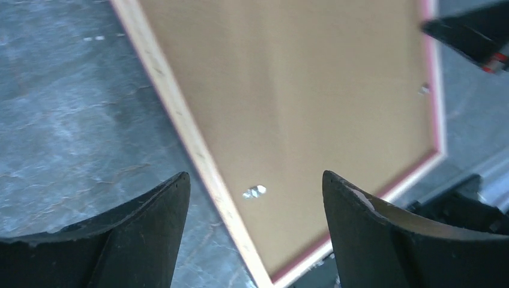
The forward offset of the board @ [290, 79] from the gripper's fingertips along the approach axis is 13 centimetres.
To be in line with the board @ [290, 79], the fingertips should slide 3 centimetres right.
